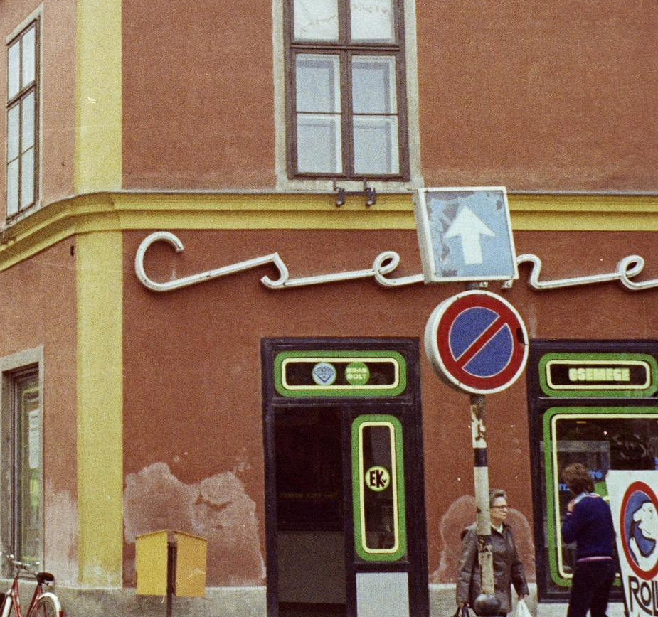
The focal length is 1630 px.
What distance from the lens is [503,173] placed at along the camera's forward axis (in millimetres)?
15403

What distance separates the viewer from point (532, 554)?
15125 mm

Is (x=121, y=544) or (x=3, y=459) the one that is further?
(x=3, y=459)

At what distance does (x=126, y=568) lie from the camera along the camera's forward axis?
14.5 meters

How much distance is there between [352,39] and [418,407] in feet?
11.7

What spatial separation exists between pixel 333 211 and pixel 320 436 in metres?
5.15

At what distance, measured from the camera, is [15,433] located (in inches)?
687

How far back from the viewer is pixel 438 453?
1504 centimetres

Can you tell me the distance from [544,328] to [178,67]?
4.23 m

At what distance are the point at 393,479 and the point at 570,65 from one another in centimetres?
435

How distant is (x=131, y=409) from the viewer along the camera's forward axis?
1471 cm

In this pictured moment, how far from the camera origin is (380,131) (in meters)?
15.4

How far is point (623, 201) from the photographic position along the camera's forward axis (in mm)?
15437

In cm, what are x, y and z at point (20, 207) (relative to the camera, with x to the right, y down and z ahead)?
(-325, -106, 1708)

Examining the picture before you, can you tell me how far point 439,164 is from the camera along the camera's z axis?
1535 centimetres

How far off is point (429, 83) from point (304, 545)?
6426 mm

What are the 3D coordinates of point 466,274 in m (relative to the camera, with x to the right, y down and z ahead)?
(0.78, -0.19, 9.25)

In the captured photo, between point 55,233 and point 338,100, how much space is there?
3004 millimetres

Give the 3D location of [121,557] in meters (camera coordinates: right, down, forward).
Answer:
(-1.84, 2.21, 14.55)
